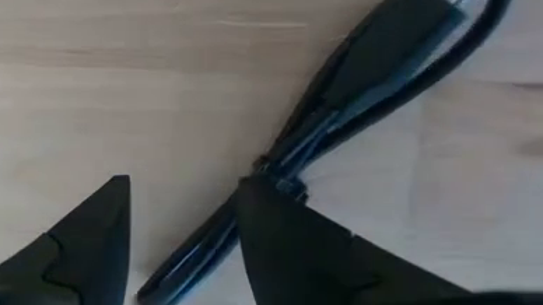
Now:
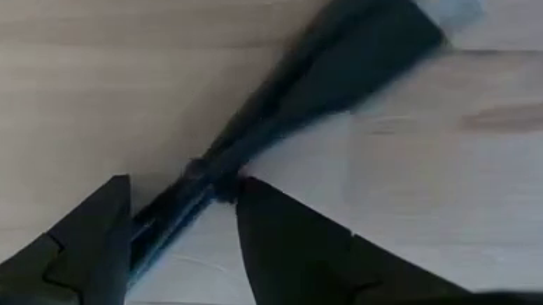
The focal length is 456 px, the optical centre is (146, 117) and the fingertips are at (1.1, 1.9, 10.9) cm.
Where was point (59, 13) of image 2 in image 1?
[158, 42]
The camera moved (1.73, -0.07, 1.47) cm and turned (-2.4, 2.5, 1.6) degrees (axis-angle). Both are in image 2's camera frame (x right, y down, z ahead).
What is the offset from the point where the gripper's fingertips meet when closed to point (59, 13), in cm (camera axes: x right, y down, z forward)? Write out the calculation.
Match in image 1: (158, 42)
Lens distortion: small
With the camera's turn undone = (158, 42) rotated by (2.4, -2.5, -1.6) degrees = (136, 22)
Disparity in x = 136 - 59 = 77 px
Pixels from centre = 136 - 146 = -10 px
Depth = (focal length * move right - pixels from centre * move ahead) / disparity = (456 * 1.73 - (-10) * 1.47) / 77 = (788.88 - (-14.7)) / 77 = 803.58 / 77 = 10.4 cm
Right of the camera = (x - centre x) * depth / focal length = (59 - 146) * 10.4 / 456 = -2.0 cm
Down from the camera = (y - centre y) * depth / focal length = (13 - 117) * 10.4 / 456 = -2.4 cm
From the fingertips = (right, down, depth) - fingertips = (-2.0, -2.4, 10.4) - (1.1, 1.9, 10.9) = (-3.1, -4.3, -0.5) cm
Would closing now pinch that exact spot? no
